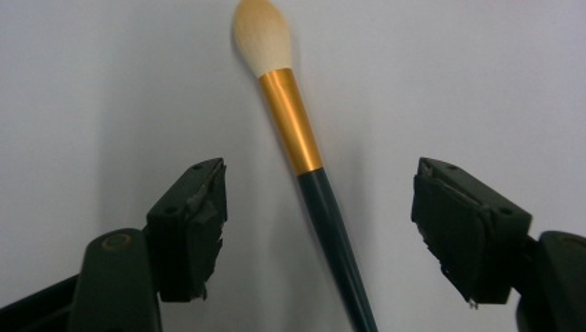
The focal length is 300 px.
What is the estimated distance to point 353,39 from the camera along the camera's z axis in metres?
0.142

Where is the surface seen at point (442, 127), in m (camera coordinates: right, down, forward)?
(0.072, -0.018, 0.141)

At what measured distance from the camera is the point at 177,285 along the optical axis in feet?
0.232

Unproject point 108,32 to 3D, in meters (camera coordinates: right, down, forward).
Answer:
(-0.083, -0.061, 0.134)

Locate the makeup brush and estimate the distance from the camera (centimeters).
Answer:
[297, 148], 12.7 centimeters

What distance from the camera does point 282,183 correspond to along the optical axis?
134 mm

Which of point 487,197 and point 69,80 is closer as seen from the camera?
point 487,197

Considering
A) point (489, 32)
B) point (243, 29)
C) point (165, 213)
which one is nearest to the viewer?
point (165, 213)

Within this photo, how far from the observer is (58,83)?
131mm

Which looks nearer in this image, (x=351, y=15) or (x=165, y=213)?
(x=165, y=213)

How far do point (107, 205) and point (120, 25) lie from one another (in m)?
0.081

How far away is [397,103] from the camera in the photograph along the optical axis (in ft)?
0.462

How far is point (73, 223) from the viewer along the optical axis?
12.7 centimetres

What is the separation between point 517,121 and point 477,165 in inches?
1.21

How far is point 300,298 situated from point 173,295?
0.239 ft

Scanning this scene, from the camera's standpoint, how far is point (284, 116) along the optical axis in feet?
0.418

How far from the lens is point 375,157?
0.138 metres

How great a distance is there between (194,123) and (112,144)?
0.119 ft
